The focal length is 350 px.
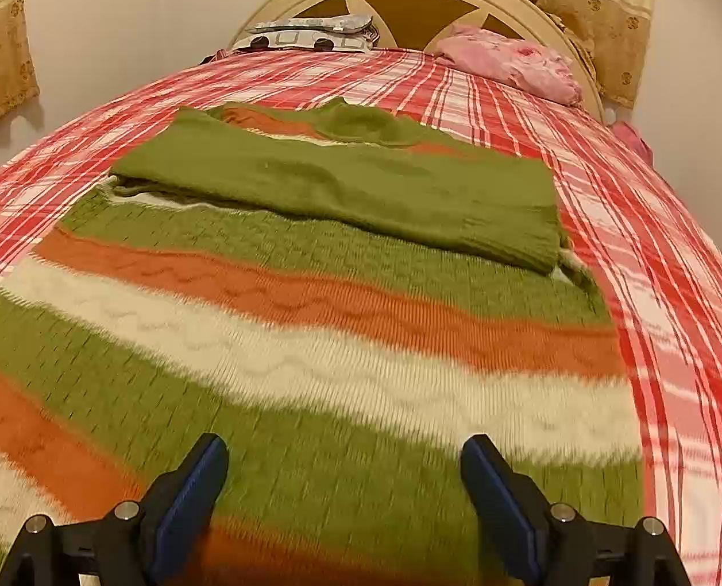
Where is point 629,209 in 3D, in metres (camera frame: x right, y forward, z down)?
(0.348, 0.355, -0.123)

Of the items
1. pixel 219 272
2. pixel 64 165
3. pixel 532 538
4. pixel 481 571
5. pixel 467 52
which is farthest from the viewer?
pixel 467 52

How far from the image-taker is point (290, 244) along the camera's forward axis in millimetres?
194

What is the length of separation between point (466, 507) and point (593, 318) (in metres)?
0.132

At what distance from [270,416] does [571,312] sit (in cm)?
16.1

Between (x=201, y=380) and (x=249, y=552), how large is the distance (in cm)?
6.9

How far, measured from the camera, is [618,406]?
126 millimetres

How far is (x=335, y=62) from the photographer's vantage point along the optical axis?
2.883ft

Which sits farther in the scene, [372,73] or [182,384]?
[372,73]

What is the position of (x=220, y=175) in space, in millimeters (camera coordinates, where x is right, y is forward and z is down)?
(-104, 243, -91)

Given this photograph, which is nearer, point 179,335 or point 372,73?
point 179,335

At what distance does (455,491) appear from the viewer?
0.101 meters

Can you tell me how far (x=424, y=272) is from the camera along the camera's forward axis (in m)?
0.184

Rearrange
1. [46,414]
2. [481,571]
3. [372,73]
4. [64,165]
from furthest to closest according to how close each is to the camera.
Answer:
1. [372,73]
2. [64,165]
3. [46,414]
4. [481,571]

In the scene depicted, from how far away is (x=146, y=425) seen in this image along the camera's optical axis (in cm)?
10.9

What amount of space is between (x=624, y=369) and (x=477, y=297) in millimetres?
89

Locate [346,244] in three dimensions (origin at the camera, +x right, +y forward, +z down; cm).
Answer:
(-0.8, 19.4, -2.7)

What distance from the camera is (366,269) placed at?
0.593ft

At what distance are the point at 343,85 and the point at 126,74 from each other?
1.690m

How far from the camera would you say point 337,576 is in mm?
80

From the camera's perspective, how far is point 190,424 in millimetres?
112

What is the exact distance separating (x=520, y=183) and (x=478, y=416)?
9.21 inches
